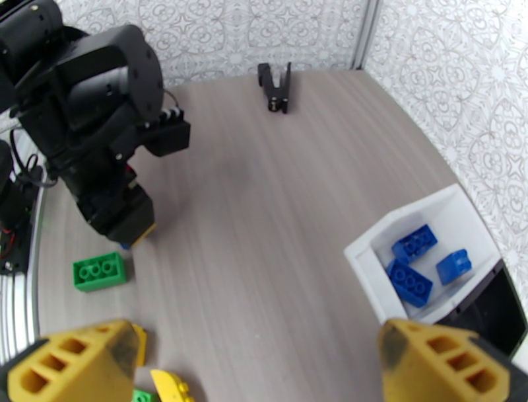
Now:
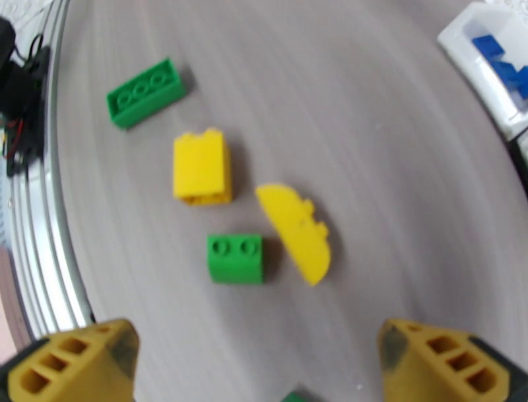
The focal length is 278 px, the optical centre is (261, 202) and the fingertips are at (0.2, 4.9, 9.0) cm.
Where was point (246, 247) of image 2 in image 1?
[140, 399]
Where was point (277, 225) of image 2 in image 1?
[159, 393]
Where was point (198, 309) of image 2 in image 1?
out of view
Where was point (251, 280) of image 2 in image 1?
out of view
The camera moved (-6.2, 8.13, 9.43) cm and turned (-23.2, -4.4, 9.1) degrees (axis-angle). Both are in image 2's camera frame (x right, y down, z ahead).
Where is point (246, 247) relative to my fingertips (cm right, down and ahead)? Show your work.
Same point in image 1: (140, 399)
Lens distortion: too large to triangulate
Depth ≈ 15.6 cm
Right of the camera = (x − centre x) × depth / focal length = (246 − 261) × 15.6 / 278 = -0.8 cm
Down from the camera = (y − centre y) × depth / focal length = (247 − 202) × 15.6 / 278 = 2.5 cm
Offset = (right, down, depth) − fingertips = (-0.8, 2.5, 15.6) − (0.2, 4.9, 9.0) = (-1.0, -2.4, 6.6) cm
Would the fingertips close on that exact spot? no
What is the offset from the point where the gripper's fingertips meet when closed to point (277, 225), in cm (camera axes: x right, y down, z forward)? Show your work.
Same point in image 1: (159, 393)
Lens distortion: too large to triangulate
Depth ≈ 15.4 cm
Right of the camera = (x − centre x) × depth / focal length = (277 − 261) × 15.4 / 278 = 0.9 cm
Down from the camera = (y − centre y) × depth / focal length = (225 − 202) × 15.4 / 278 = 1.3 cm
Offset = (right, down, depth) − fingertips = (0.9, 1.3, 15.4) − (0.2, 4.9, 9.0) = (0.7, -3.6, 6.4) cm
Would the fingertips close on that exact spot? no
